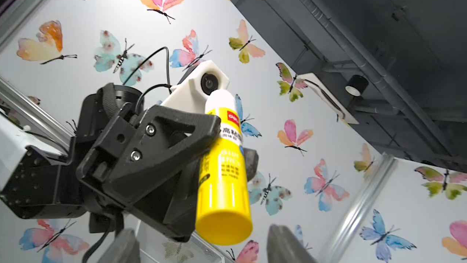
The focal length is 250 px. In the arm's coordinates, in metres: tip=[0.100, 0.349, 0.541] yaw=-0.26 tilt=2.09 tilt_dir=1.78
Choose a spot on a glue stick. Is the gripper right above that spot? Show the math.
Glue stick: at (224, 181)
Where the gripper would land: (200, 243)
Offset right in the picture: about -0.004 m
Offset up in the picture: about 0.011 m
Picture right, in the arm's axes = (cos(yaw), sin(yaw)) = (cos(-0.26), sin(-0.26)) = (0.966, -0.257)
Picture up, in the arm's axes = (-sin(yaw), cos(yaw)) = (0.257, 0.966)
Move = offset right * picture right + offset up * picture up = -0.004 * (0.966, -0.257) + 0.011 * (0.257, 0.966) = (-0.001, 0.012) m
Goal = tip + move = (0.100, 0.349) + (-0.001, 0.012) = (0.099, 0.361) m
Length of the move = sqrt((-0.001)^2 + 0.012^2) = 0.012 m
Lined up (within 0.02 m)? 0.012 < 0.02, so yes
